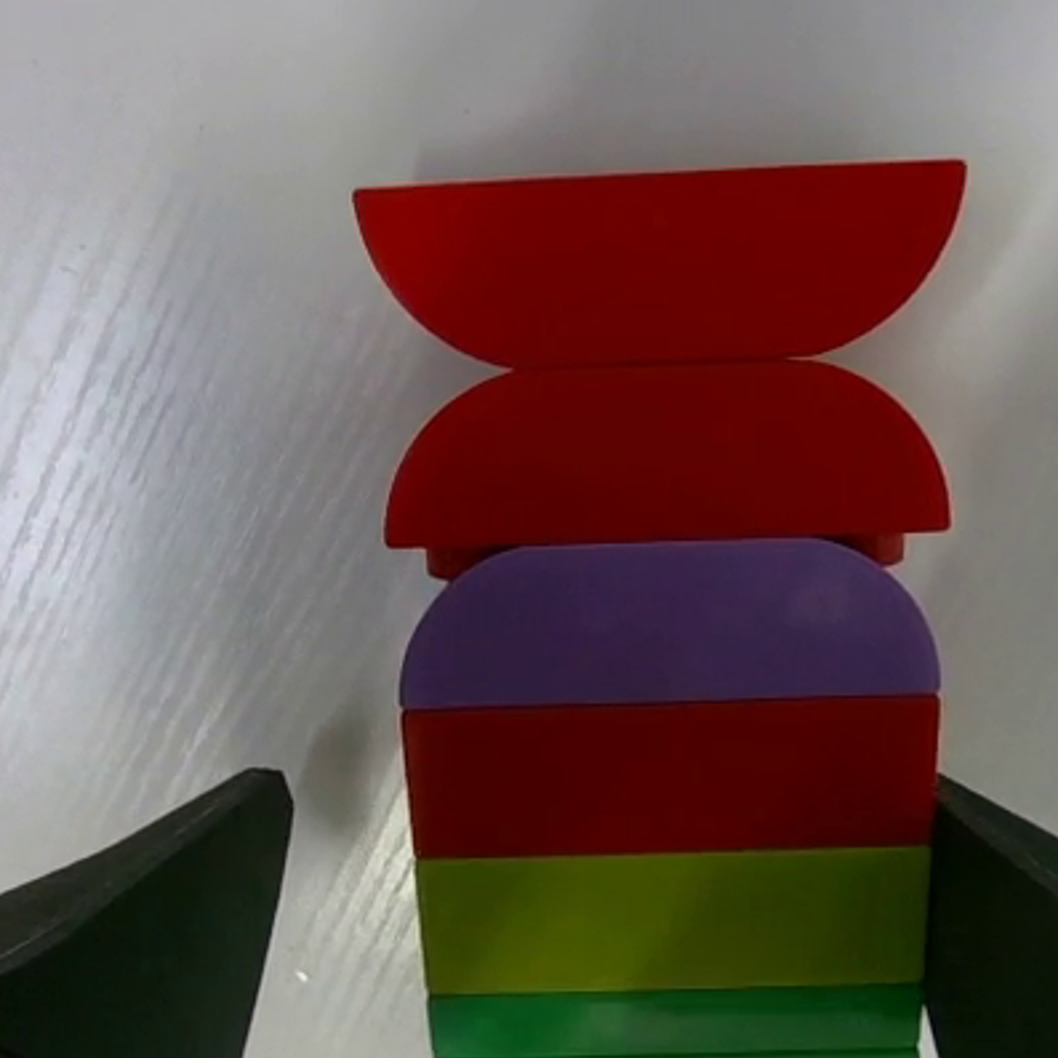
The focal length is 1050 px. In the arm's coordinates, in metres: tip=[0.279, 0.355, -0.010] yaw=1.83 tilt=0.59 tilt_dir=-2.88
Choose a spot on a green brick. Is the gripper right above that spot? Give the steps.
Green brick: at (854, 1019)
Going straight down, the gripper lands at: (583, 799)
Gap right in the image: about 0.034 m
Gap up in the image: about -0.020 m
Image right, in the arm's axes = (cos(yaw), sin(yaw)) = (cos(1.83), sin(1.83)) = (-0.256, 0.967)
Image up, in the arm's axes = (-sin(yaw), cos(yaw)) = (-0.967, -0.256)
Move = gap right * image right + gap up * image up = 0.034 * (-0.256, 0.967) + (-0.020) * (-0.967, -0.256) = (0.011, 0.038) m
New position = tip + move = (0.279, 0.355) + (0.011, 0.038) = (0.290, 0.393) m
Length of the move = sqrt(0.011^2 + 0.038^2) = 0.040 m
Lined up (within 0.02 m)? 0.040 >= 0.02, so no
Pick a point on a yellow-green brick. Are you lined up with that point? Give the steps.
Yellow-green brick: at (816, 915)
Going straight down, the gripper lands at: (583, 799)
Gap right in the image: about 0.029 m
Gap up in the image: about -0.005 m
Image right, in the arm's axes = (cos(yaw), sin(yaw)) = (cos(1.83), sin(1.83)) = (-0.256, 0.967)
Image up, in the arm's axes = (-sin(yaw), cos(yaw)) = (-0.967, -0.256)
Move = gap right * image right + gap up * image up = 0.029 * (-0.256, 0.967) + (-0.005) * (-0.967, -0.256) = (-0.003, 0.029) m
New position = tip + move = (0.279, 0.355) + (-0.003, 0.029) = (0.276, 0.384) m
Length of the move = sqrt((-0.003)^2 + 0.029^2) = 0.029 m
Lined up (within 0.02 m)? 0.029 >= 0.02, so no
